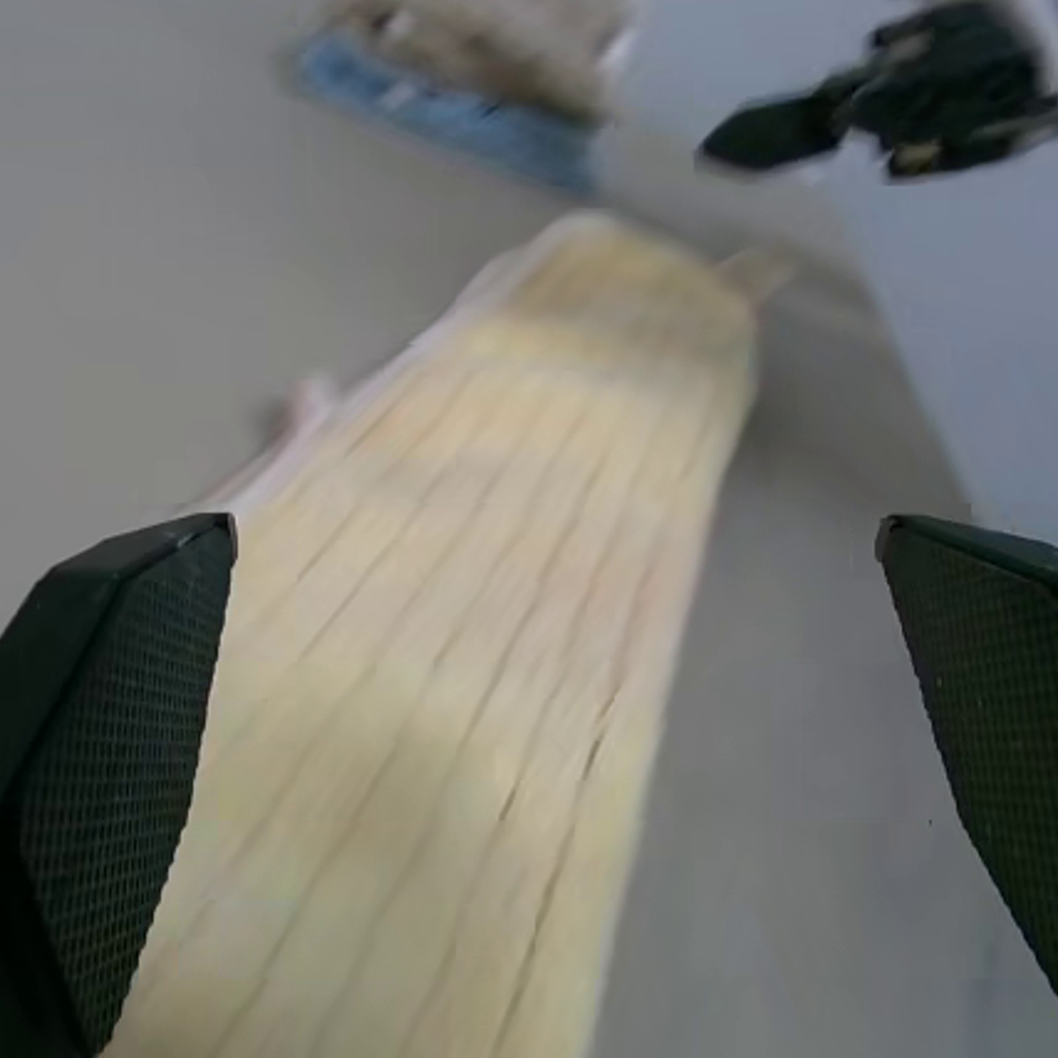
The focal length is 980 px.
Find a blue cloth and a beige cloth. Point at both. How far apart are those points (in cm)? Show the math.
Blue cloth: at (536, 142), depth ~ 47.4 cm
Beige cloth: at (514, 23), depth ~ 44.2 cm
Offset across the image ~ 4.6 cm
Depth offset = 47.4 - 44.2 = 3.2 cm
Total distance = sqrt(offset across the image**2 + depth offset**2) = sqrt(4.6**2 + 3.2**2) = 5.6 cm
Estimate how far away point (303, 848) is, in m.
0.166
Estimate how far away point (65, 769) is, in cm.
6.4
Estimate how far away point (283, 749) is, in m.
0.179
